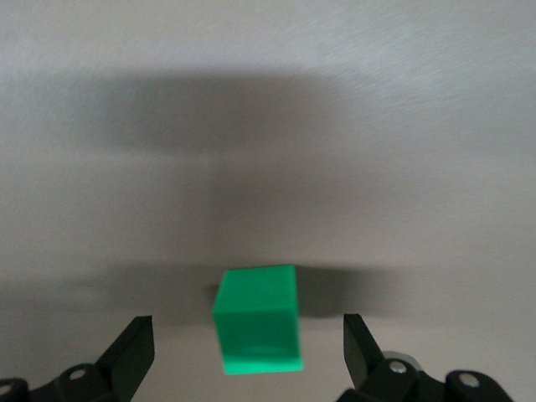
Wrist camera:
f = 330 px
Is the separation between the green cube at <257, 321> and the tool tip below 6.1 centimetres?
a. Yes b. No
a. Yes
